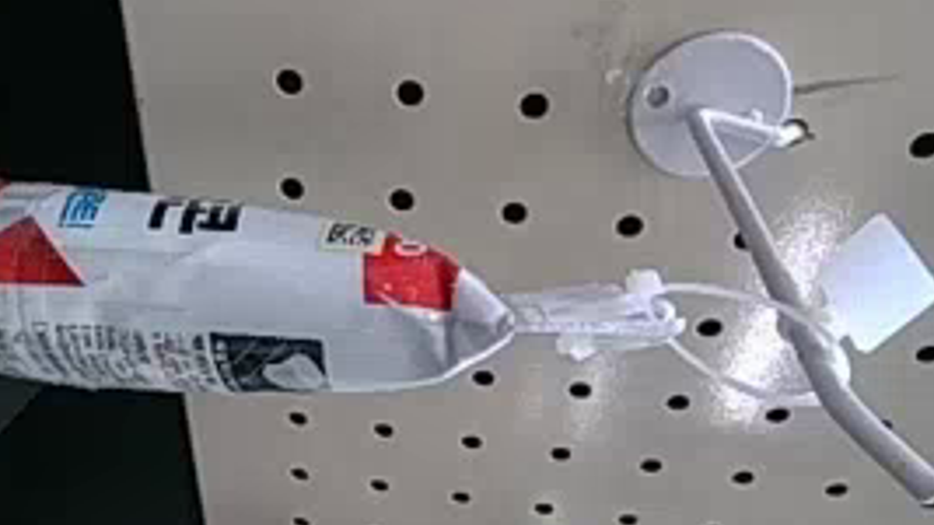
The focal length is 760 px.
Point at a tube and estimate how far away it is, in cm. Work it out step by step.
Pixel: (215, 295)
Edges: (111, 386), (129, 195)
Size in the image = √((129 − 111)² + (386 − 195)²) = 192 px
Real size ≈ 2.6 cm
Depth = focal length × real size ÷ size in the image = 760 × 2.6 ÷ 192 = 10.3 cm
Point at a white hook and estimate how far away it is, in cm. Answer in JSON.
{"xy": [764, 260], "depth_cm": 12.4}
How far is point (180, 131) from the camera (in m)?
0.195
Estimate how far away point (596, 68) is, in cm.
16.9
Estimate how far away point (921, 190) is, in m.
0.175
